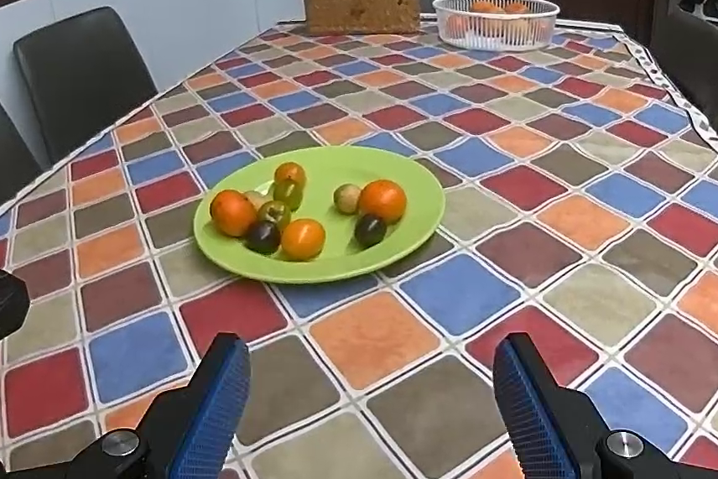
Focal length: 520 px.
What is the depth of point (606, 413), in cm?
26.3
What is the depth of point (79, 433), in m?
0.264
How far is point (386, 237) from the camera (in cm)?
41.2
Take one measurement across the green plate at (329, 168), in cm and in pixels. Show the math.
Real size ≈ 21.6 cm
Edge pixels: (194, 235), (443, 194)
Apparent size = √((443 − 194)² + (235 − 194)²) = 252 px
